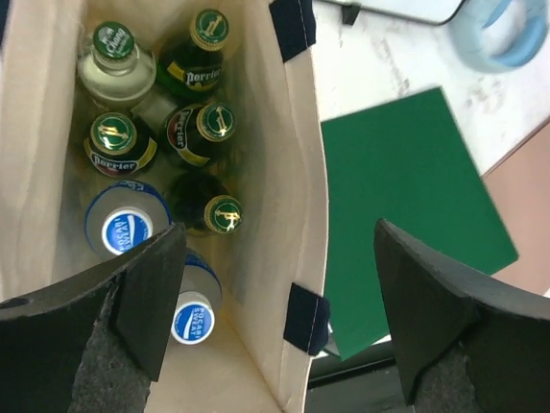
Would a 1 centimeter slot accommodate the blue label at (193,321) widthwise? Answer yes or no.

No.

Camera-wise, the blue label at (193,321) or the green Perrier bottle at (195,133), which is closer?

The blue label.

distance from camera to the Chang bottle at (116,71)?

28.9 centimeters.

